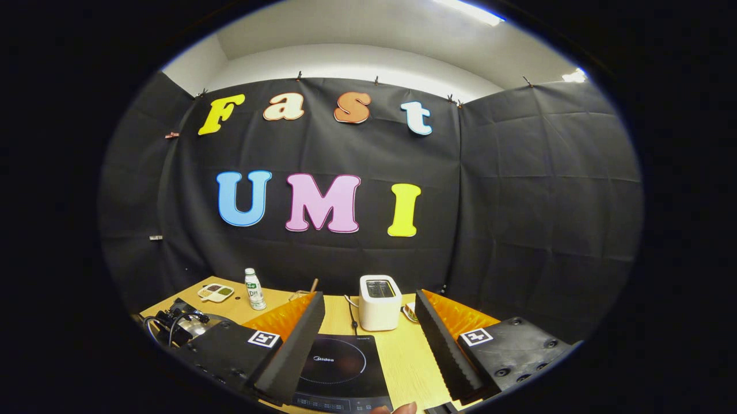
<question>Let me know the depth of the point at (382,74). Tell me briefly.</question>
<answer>Looks like 44.9 inches.</answer>
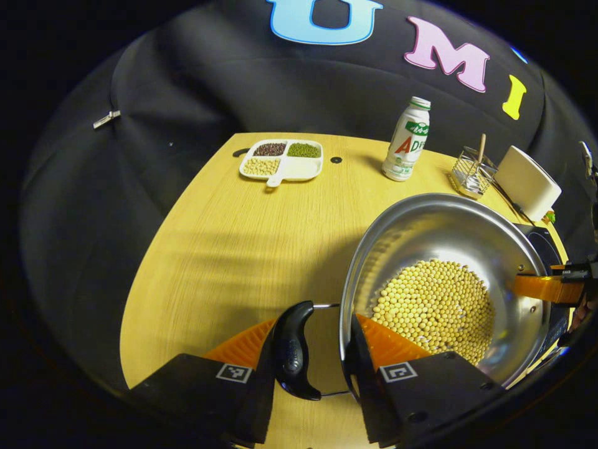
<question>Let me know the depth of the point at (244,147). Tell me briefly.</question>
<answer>Looks like 17.9 inches.</answer>
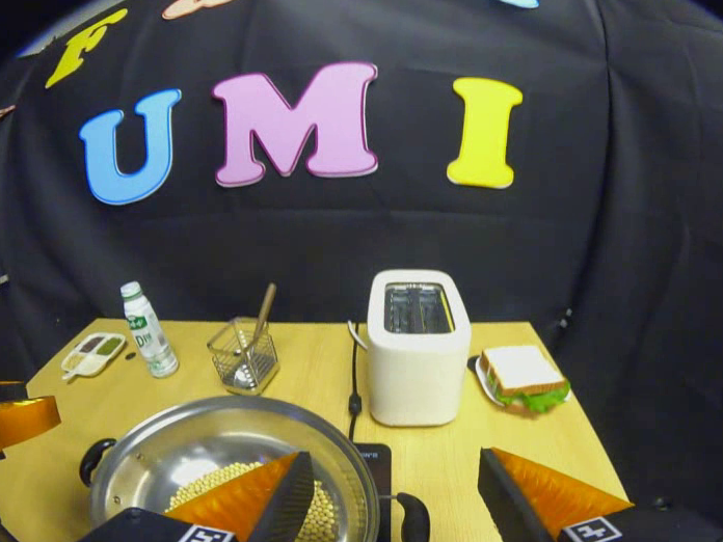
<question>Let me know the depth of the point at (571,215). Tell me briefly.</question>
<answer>Looks like 30.1 inches.</answer>
